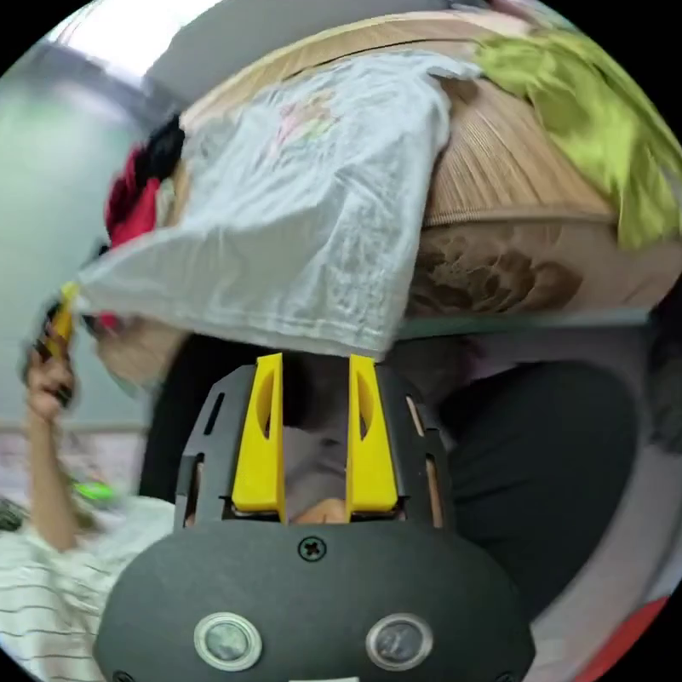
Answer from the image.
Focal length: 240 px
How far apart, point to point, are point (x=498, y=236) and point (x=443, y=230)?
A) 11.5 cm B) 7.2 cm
B)
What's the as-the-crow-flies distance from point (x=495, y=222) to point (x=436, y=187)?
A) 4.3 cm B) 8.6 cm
B)
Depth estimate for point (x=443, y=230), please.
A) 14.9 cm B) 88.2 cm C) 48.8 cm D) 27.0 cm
D)
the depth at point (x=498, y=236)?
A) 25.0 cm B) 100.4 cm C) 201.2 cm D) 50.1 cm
A)
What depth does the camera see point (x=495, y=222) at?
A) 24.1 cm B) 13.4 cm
A)
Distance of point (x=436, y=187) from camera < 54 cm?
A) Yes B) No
A)
